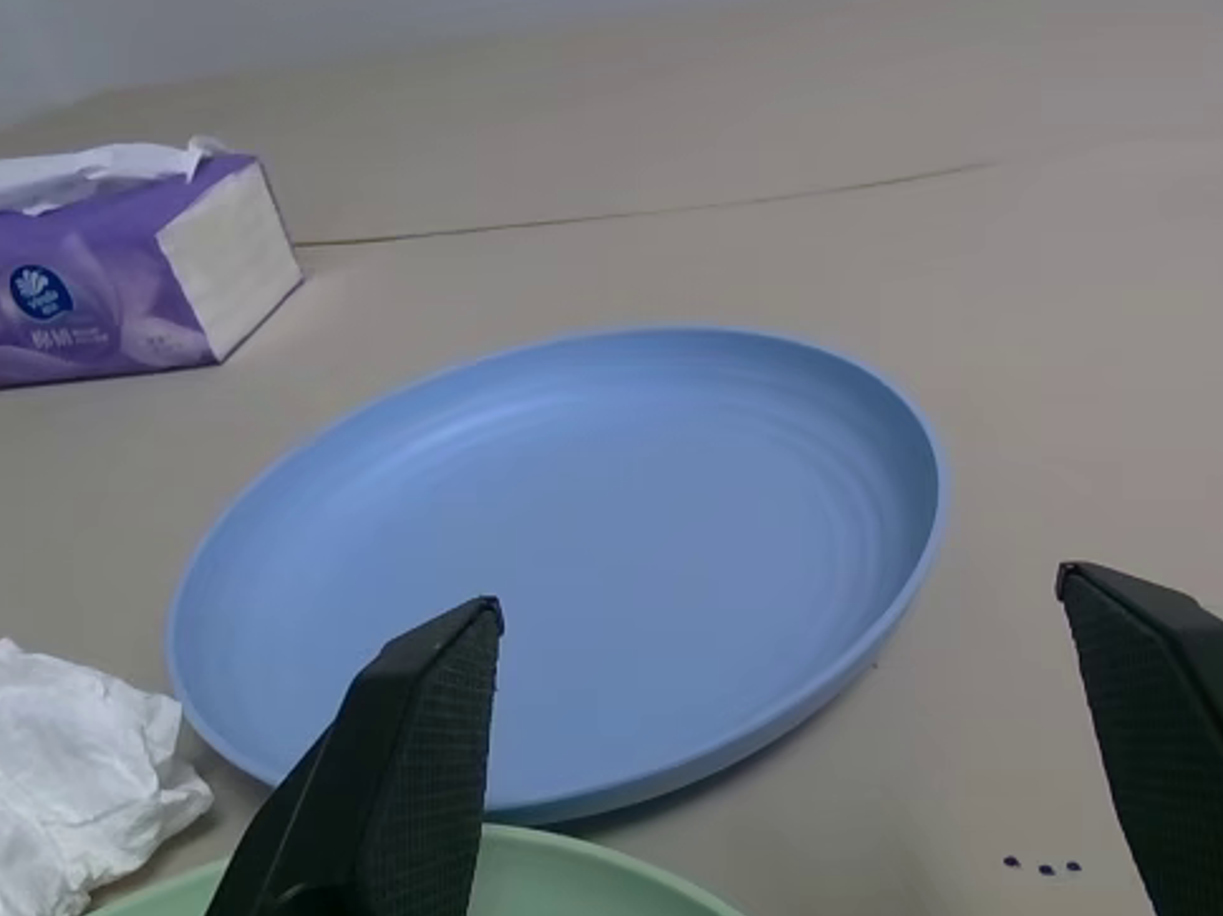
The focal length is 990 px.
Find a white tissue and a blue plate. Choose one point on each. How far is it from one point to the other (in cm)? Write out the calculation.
White tissue: pixel (81, 788), depth ~ 18.6 cm
Blue plate: pixel (699, 510), depth ~ 27.1 cm
Gap across the image ~ 13.0 cm
Depth gap = 27.1 - 18.6 = 8.5 cm
Distance = sqrt(gap across the image**2 + depth gap**2) = sqrt(13.0**2 + 8.5**2) = 15.5 cm
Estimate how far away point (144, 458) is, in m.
0.364
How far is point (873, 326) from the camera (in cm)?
35.4
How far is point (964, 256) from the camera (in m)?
0.387
